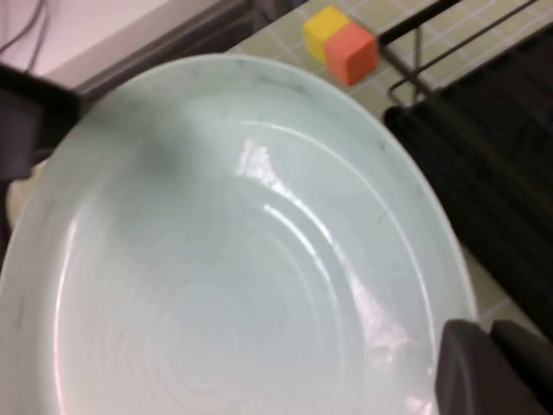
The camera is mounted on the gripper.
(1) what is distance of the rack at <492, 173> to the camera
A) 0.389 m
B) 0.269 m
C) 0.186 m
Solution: A
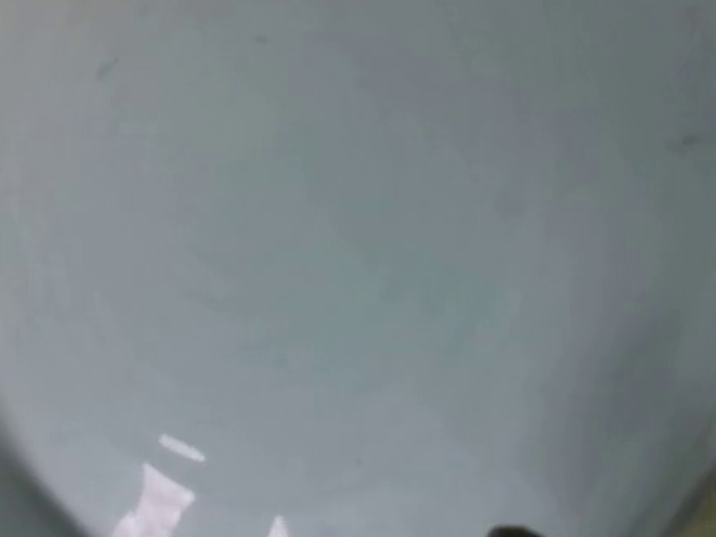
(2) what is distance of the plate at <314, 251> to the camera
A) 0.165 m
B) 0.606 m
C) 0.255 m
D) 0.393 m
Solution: A
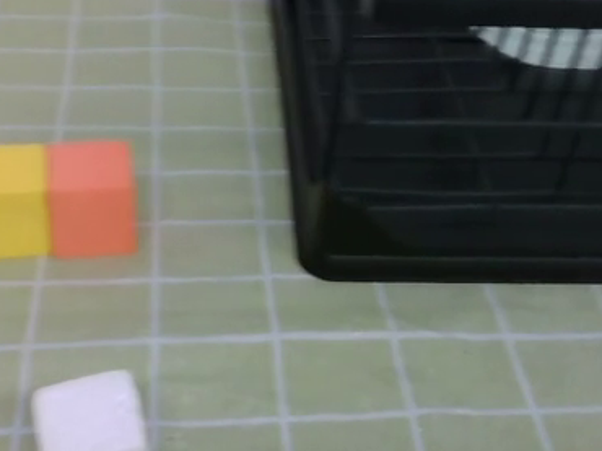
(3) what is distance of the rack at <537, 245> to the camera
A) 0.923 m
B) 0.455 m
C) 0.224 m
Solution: B
